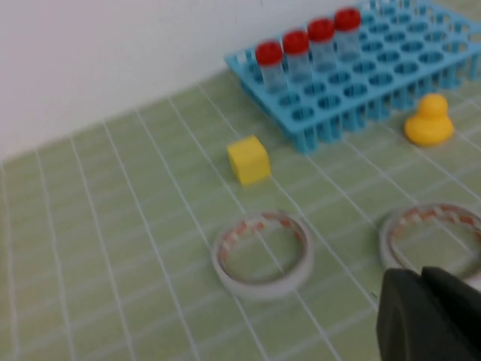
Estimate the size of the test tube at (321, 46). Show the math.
Physical size ≈ 6.4 cm
Endpoints: (320, 19), (323, 71)
Apparent size = sqrt((323 - 320)^2 + (71 - 19)^2) = 52 px
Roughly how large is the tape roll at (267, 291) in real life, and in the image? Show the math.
Physical size ≈ 9.5 cm
Endpoints: (220, 280), (308, 232)
Apparent size = sqrt((308 - 220)^2 + (280 - 232)^2) = 100 px
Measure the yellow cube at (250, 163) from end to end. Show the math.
Physical size ≈ 5.1 cm
Endpoints: (241, 140), (257, 181)
Apparent size = sqrt((257 - 241)^2 + (181 - 140)^2) = 44 px
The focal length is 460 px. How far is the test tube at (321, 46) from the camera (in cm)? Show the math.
Distance = focal length * physical size / apparent size = 460 * 6.4 / 52 = 56.6 cm
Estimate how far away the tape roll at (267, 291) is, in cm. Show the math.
Distance = focal length * physical size / apparent size = 460 * 9.5 / 100 = 43.7 cm
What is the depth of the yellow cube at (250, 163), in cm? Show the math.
Distance = focal length * physical size / apparent size = 460 * 5.1 / 44 = 53.3 cm
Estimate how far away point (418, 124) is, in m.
0.515
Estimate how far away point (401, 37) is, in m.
0.607
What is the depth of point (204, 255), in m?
0.472
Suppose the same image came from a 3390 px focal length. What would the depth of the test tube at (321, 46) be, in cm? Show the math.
Distance = focal length * physical size / apparent size = 3390 * 6.4 / 52 = 417.2 cm
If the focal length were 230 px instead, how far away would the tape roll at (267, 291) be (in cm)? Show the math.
Distance = focal length * physical size / apparent size = 230 * 9.5 / 100 = 21.9 cm
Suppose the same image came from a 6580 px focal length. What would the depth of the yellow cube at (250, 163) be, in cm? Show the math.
Distance = focal length * physical size / apparent size = 6580 * 5.1 / 44 = 762.7 cm
